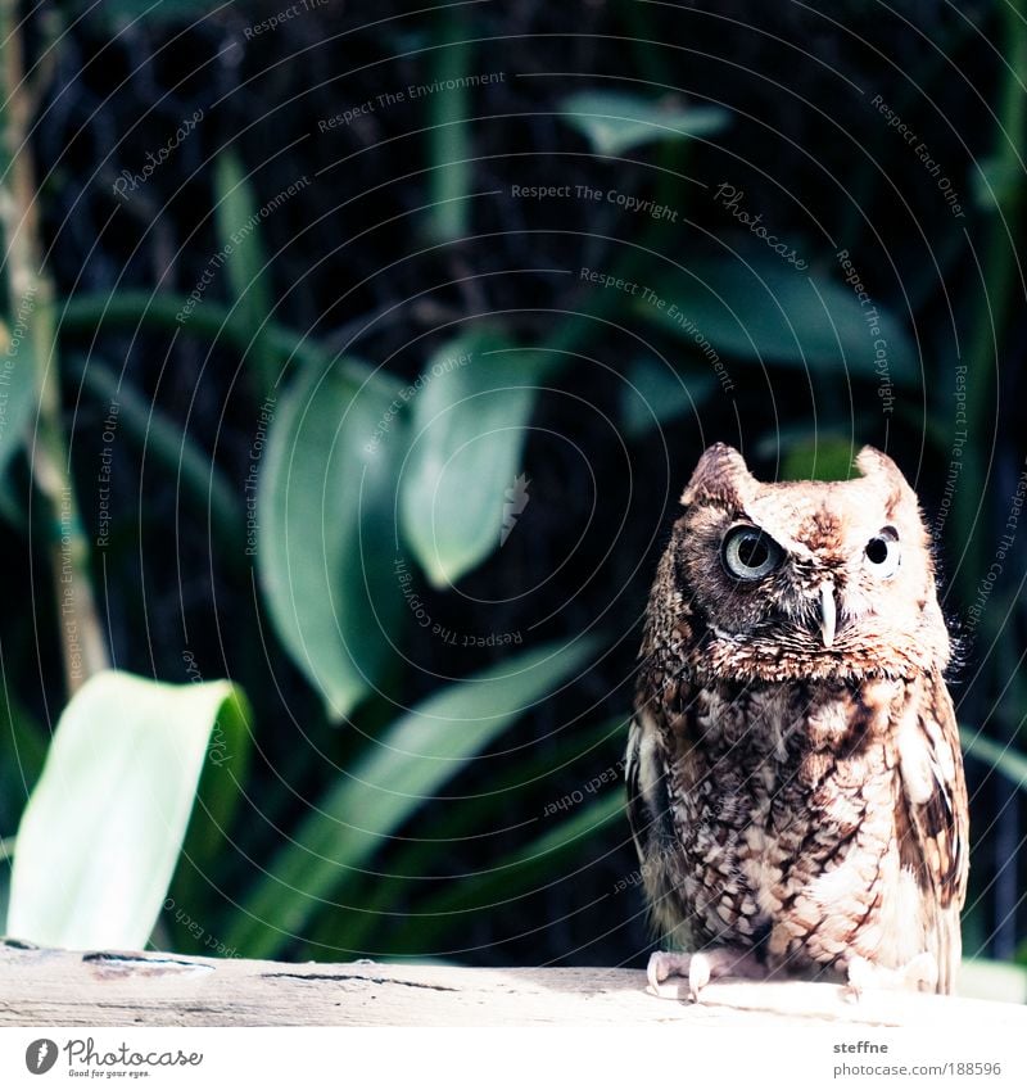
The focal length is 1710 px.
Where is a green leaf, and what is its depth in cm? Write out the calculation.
Pixel: (393, 788)
Opposite edges: (229, 942), (593, 640)
Size in pixels = √((593 - 229)² + (942 - 640)²) = 473 px
True size ≈ 19.8 cm
Depth = focal length × true size / size in pixels = 1710 × 19.8 / 473 = 71.6 cm
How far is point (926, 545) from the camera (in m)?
0.578
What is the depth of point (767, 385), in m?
0.726
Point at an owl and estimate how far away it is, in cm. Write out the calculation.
Pixel: (799, 737)
Opposite edges: (787, 483), (810, 976)
Size in pixels = √((810 - 787)² + (976 - 483)²) = 494 px
True size ≈ 17.1 cm
Depth = focal length × true size / size in pixels = 1710 × 17.1 / 494 = 59.2 cm
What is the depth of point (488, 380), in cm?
71.5
